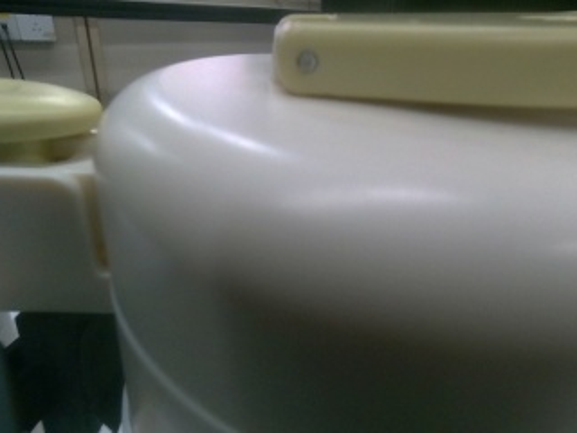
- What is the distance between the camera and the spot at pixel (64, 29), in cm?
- 115.9 centimeters.
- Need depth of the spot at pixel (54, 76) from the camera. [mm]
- Roughly 1201 millimeters from the viewpoint.
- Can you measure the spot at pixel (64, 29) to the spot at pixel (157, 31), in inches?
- Close to 10.8 inches.
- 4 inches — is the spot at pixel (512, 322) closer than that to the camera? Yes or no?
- yes
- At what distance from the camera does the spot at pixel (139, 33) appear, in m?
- It's 1.282 meters away.
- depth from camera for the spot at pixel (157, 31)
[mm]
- Approximately 1308 millimeters.
